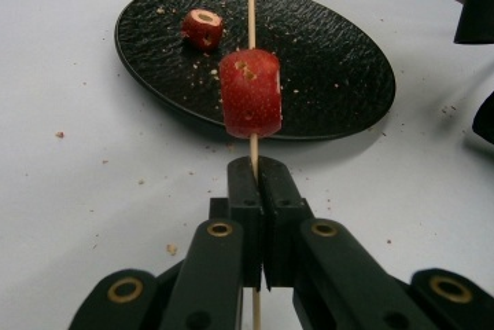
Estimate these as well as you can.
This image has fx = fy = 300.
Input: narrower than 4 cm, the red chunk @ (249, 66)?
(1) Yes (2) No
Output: 1
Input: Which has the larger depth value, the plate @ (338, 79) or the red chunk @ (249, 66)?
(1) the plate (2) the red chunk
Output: 1
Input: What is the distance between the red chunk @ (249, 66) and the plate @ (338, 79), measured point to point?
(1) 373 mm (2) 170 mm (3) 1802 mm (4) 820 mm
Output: 2
